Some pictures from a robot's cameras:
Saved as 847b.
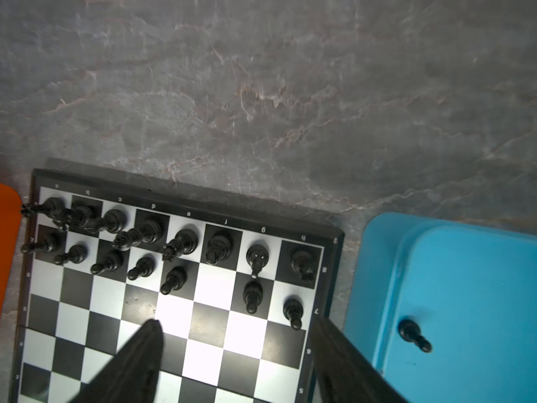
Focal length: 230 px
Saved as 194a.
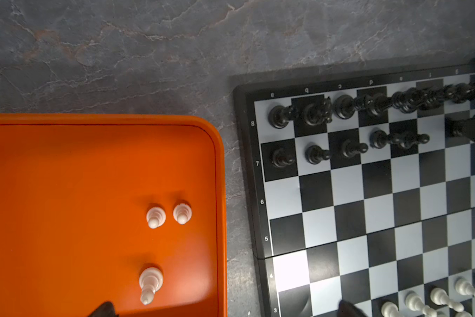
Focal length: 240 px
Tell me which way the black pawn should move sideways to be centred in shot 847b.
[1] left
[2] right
[2] right
